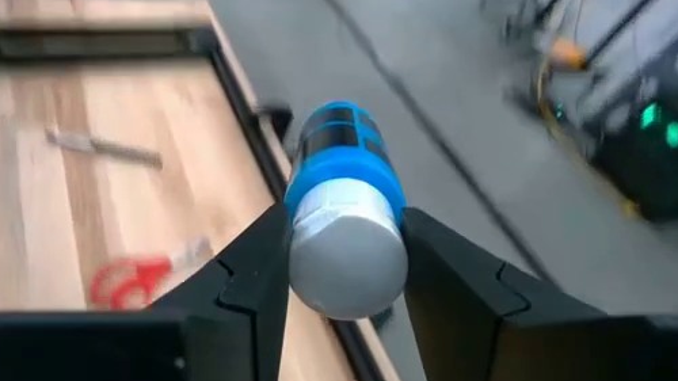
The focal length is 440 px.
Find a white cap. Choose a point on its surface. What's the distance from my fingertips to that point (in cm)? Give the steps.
Where the fingertips would meet: pixel (346, 224), depth ≈ 10.9 cm
White cap: pixel (347, 256), depth ≈ 9.3 cm
Ahead = object depth - fingertip depth = 9.3 - 10.9 = -1.6 cm
Right of the fingertips ≈ -0.1 cm
Down from the fingertips ≈ 0.4 cm
Total distance = √(ahead² + right² + down²) = √((-1.6)² + (-0.1)² + 0.4²) = 1.7 cm
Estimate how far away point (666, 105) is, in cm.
220.2
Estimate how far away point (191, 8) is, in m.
0.766
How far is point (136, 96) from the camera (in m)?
0.606
